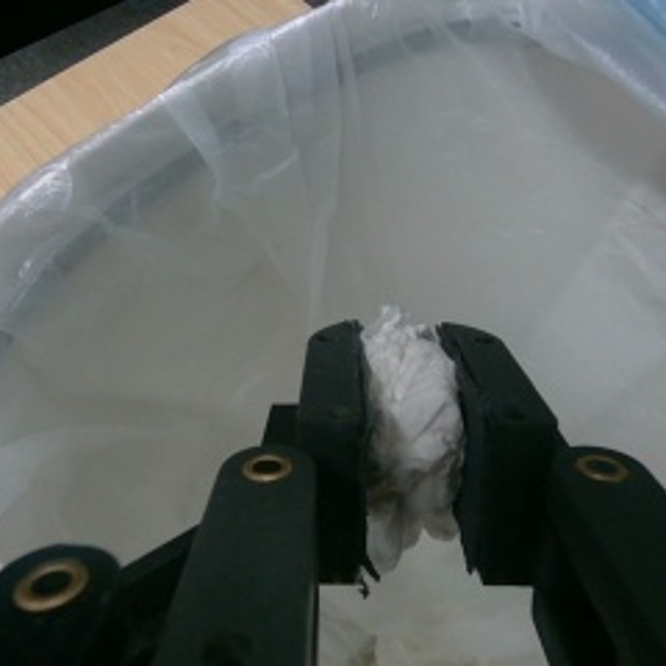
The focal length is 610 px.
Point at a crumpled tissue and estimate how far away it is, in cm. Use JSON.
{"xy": [406, 403], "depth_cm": 9.1}
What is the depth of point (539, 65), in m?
0.16
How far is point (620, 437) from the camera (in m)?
0.22
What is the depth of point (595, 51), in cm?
14.4
